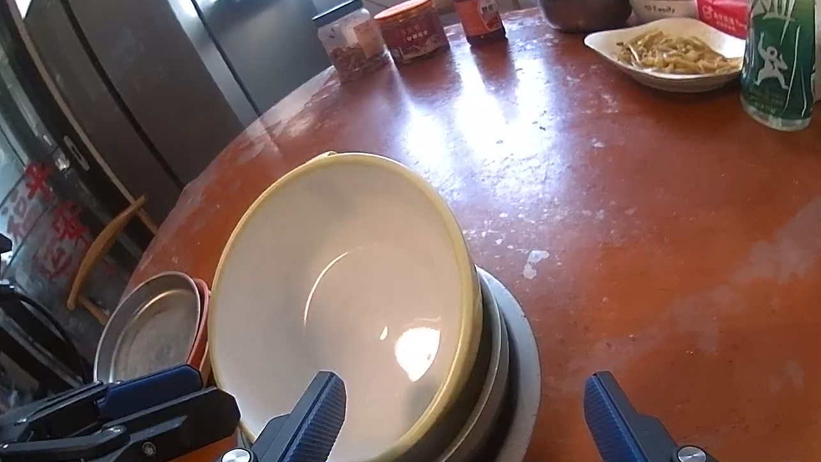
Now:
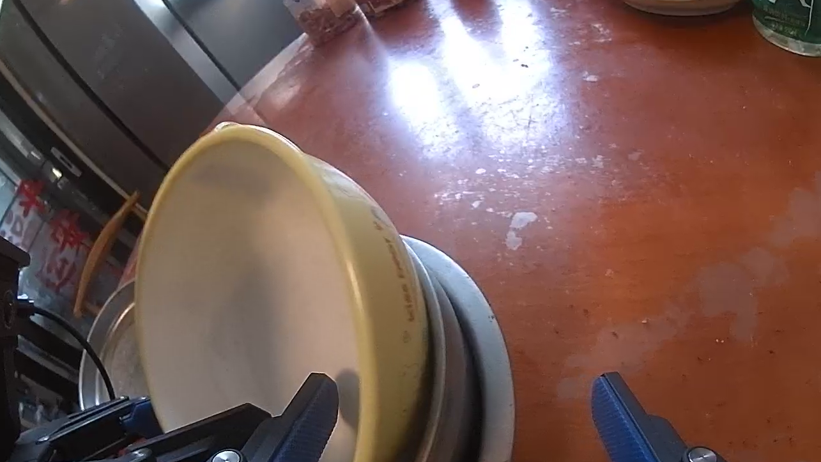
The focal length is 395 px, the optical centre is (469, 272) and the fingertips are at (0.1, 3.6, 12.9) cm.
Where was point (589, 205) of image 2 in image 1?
[591, 248]
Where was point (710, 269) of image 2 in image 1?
[684, 299]
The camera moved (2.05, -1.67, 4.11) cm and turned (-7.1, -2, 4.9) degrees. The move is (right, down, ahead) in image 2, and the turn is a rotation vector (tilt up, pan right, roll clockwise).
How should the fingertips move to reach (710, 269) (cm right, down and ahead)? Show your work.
Same point in image 1: (684, 299)
Lens distortion: large, but it has little effect on this depth
Without the rotation = (684, 299) rotated by (7.1, 2, -4.9) degrees = (702, 231)
Disparity in y = 231 - 269 = -38 px
Pixels from centre = 231 - 272 = -41 px
Depth = (focal length * move down - pixels from centre * move ahead) / disparity = (395 * (-1.67) - (-41) * 4.11) / (-38) = (-659.65 - (-168.51)) / (-38) = -491.14 / (-38) = 12.9 cm
Right of the camera ~ 9.1 cm
Down from the camera ~ -0.1 cm
From the fingertips = (right, down, depth) - fingertips = (9.1, -0.1, 12.9) - (0.1, 3.6, 12.9) = (9.0, -3.7, 0.0) cm
If I closed now, would that point be between the fingertips? no
